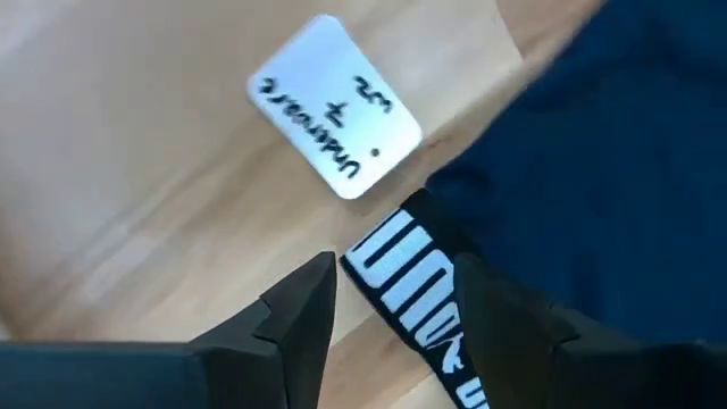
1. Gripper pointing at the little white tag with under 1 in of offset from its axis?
No.
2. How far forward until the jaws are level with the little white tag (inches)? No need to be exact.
1 in.
